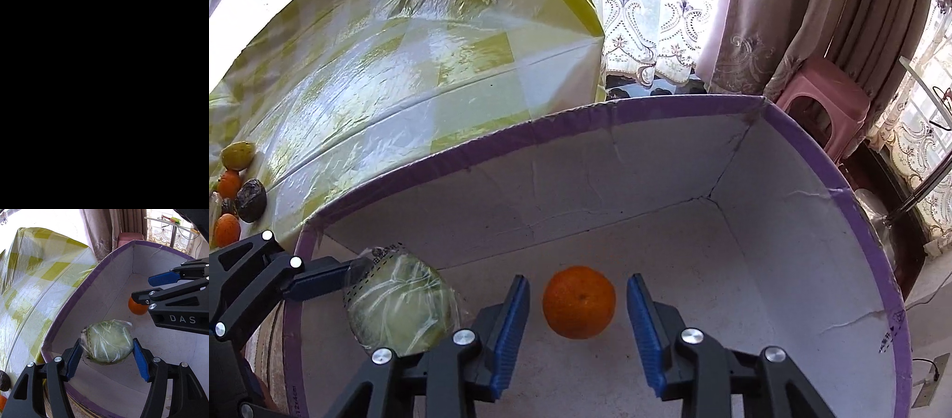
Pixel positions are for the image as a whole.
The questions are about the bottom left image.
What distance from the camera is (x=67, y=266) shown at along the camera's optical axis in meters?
0.172

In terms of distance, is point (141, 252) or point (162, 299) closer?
point (162, 299)

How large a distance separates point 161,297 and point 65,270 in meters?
0.170

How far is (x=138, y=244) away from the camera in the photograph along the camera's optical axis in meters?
0.196

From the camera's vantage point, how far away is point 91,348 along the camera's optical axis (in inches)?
4.00

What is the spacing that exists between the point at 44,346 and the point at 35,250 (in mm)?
260

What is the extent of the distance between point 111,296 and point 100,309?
4.6 centimetres

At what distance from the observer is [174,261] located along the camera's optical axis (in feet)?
0.604

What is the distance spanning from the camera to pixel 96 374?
154mm

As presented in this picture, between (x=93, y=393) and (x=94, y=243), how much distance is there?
109.7 centimetres

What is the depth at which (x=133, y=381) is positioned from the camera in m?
0.150

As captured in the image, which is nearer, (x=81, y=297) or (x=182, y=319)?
(x=182, y=319)

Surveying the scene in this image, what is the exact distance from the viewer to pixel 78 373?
0.389 feet

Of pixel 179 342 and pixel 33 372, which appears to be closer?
pixel 33 372

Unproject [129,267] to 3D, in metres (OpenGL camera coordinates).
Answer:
(0.069, 0.128, -0.250)

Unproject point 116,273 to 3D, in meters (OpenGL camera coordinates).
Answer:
(0.025, 0.087, -0.201)

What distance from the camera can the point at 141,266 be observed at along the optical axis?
253 mm

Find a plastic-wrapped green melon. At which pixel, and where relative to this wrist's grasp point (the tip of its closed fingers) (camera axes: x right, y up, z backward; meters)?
(108, 342), offset (0.001, 0.005, 0.023)
